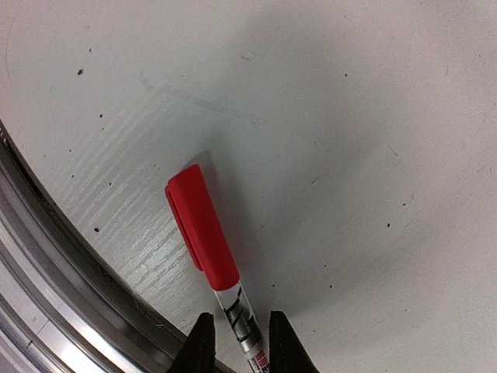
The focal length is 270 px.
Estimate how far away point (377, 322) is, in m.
0.100
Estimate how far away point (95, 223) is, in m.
0.094
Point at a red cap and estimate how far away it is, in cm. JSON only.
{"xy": [187, 193], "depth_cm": 8.2}
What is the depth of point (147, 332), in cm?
10.0
